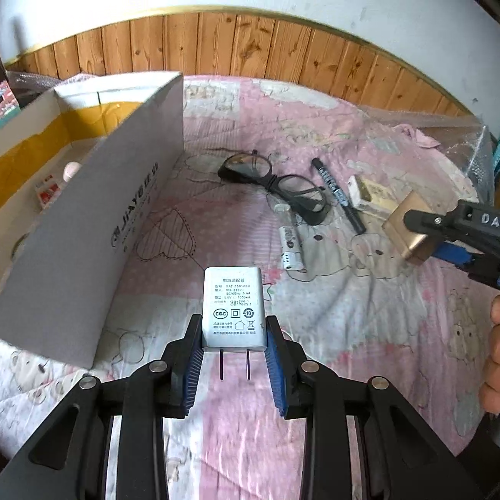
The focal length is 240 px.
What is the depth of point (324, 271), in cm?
23.0
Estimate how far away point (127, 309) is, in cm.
19.1
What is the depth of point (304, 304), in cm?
21.0
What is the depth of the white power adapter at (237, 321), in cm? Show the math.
Real span: about 2.9 cm
Endpoints: (202, 323), (264, 321)
Span in pixels = sqrt((264 - 202)^2 + (323 - 321)^2) = 62 px
Distance from the camera = focal length * real span / span in pixels = 240 * 2.9 / 62 = 11.2 cm
